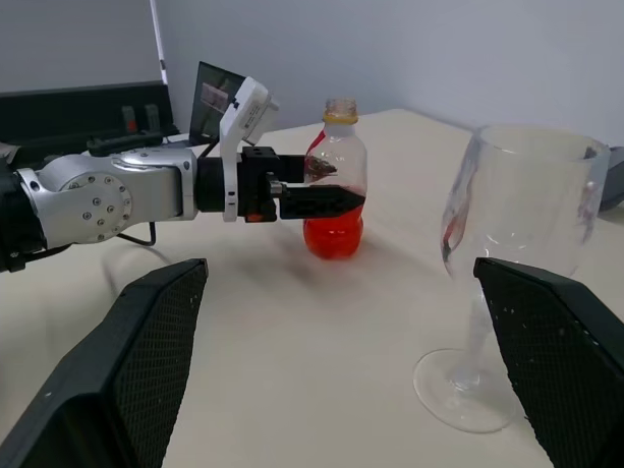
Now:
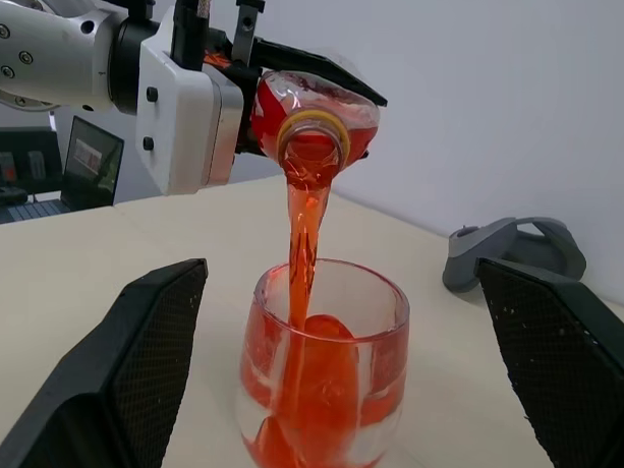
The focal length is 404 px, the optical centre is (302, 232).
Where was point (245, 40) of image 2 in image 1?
moved
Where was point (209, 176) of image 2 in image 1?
moved
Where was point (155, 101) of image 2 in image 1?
moved
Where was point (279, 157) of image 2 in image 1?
moved
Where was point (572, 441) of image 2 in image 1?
on the gripper
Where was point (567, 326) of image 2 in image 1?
on the gripper
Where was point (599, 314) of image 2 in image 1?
on the gripper
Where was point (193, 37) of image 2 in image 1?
moved
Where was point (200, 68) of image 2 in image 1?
moved
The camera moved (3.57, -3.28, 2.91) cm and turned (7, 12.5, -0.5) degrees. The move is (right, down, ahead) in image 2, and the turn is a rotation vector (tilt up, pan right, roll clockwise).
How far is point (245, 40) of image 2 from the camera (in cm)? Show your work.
Match in image 1: it moved, so can't triangulate
Depth ~ 18.3 cm
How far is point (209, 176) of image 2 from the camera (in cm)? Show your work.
Match in image 1: it moved, so can't triangulate
Depth ~ 16.9 cm
